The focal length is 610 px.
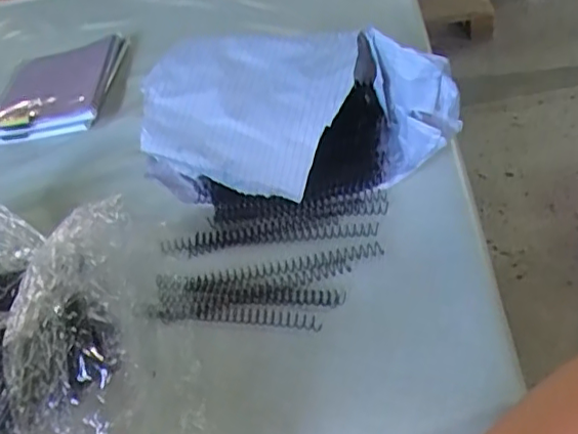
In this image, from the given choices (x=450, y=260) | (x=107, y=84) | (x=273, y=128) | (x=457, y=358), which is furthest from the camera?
(x=107, y=84)

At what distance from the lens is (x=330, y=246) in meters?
0.507

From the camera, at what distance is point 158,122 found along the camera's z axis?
543 mm

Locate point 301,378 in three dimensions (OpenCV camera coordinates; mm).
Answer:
(9, 116, 440)

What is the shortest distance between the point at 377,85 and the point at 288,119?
0.339ft

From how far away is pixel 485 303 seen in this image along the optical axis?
1.466 feet

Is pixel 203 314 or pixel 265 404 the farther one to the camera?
pixel 203 314

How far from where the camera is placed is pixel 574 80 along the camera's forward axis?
2.105 meters

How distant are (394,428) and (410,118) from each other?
0.899 feet

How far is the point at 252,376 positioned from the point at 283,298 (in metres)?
0.069

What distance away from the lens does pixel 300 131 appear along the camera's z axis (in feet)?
1.714

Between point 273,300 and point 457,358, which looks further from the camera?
point 273,300

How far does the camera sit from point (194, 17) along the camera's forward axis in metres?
1.036

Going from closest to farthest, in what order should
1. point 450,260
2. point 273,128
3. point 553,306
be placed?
point 450,260
point 273,128
point 553,306

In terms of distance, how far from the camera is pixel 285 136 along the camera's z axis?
0.526 m

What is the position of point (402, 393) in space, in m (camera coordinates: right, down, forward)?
(0.077, 0.120, 0.415)

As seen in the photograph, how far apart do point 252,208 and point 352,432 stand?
0.236 m

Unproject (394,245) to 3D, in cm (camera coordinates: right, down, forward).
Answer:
(8.6, 2.3, 50.4)

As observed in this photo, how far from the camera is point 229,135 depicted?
53.3 centimetres

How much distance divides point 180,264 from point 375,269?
168 millimetres

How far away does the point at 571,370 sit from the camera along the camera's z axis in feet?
0.972

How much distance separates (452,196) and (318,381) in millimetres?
206

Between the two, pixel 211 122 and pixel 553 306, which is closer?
pixel 211 122
